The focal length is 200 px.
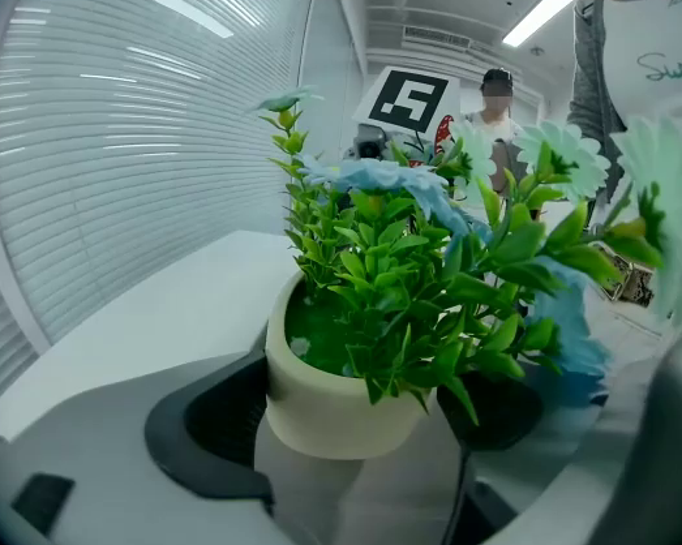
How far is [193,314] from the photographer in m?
0.253

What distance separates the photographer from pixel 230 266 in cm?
38.7

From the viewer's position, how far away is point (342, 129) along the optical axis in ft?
5.506

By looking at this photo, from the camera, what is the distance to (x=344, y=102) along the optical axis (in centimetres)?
153.9

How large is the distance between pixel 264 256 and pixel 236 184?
0.377m

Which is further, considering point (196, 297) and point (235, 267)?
point (235, 267)

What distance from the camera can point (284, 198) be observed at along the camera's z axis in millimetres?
987

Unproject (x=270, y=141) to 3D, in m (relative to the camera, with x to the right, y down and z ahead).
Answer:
(-0.313, -0.558, 0.721)

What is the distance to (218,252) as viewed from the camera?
0.439 metres

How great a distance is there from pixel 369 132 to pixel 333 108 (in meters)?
1.681

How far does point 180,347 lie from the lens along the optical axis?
0.660 feet

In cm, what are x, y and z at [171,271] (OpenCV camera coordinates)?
(-34.8, 0.6, 33.9)

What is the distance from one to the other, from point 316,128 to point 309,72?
1.178 feet

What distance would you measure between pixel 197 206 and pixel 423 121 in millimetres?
617

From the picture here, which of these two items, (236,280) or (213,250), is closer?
(236,280)

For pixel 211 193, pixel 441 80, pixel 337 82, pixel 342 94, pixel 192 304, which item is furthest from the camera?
pixel 342 94

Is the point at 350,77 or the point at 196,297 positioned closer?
the point at 196,297

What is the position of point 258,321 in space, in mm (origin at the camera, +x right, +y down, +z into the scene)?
(-113, 68, 262)

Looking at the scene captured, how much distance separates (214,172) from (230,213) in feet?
0.506

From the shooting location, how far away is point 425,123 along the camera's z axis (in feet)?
0.365

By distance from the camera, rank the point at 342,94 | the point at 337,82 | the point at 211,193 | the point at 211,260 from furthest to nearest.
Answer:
the point at 342,94 → the point at 337,82 → the point at 211,193 → the point at 211,260

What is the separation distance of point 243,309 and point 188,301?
3.86 inches

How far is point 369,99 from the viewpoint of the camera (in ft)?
0.417
